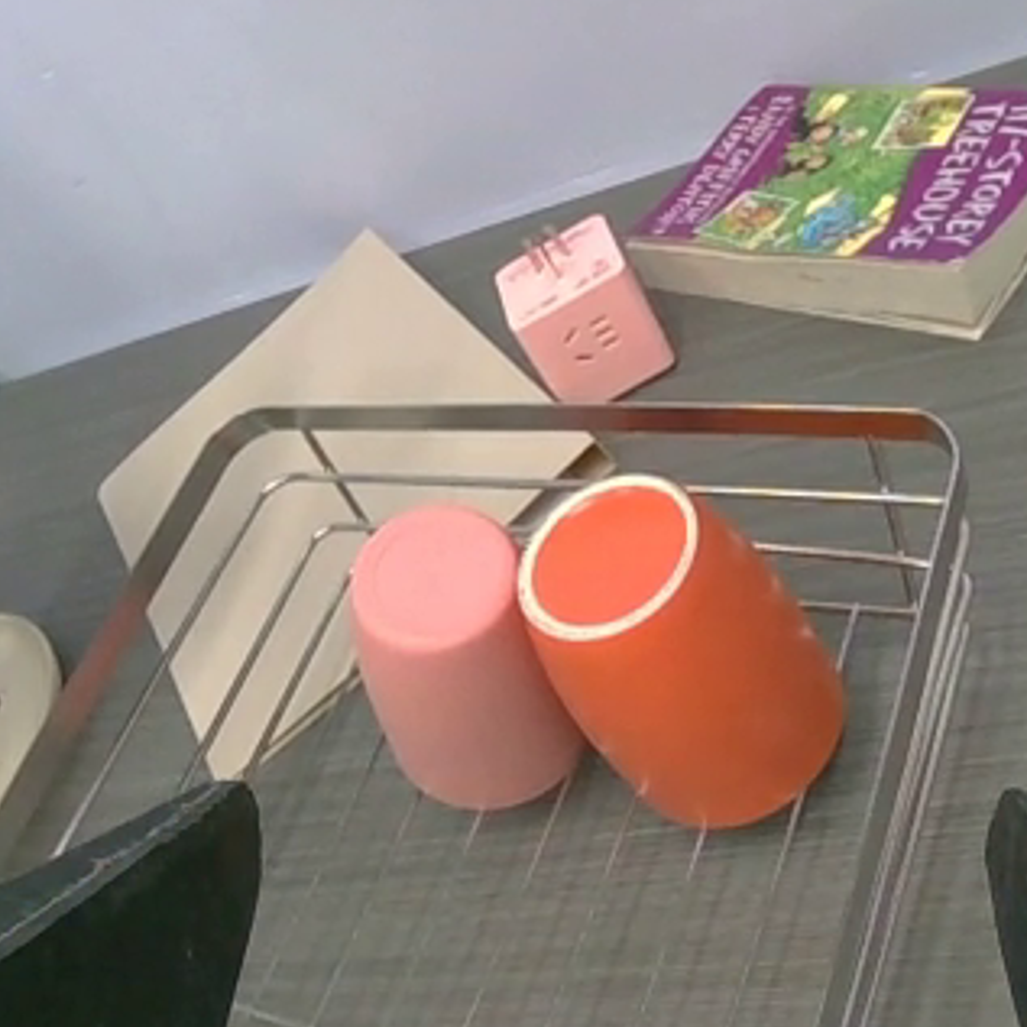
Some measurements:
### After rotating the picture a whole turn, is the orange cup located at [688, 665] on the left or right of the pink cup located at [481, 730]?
right

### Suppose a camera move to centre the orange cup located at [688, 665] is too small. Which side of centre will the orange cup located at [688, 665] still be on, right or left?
right

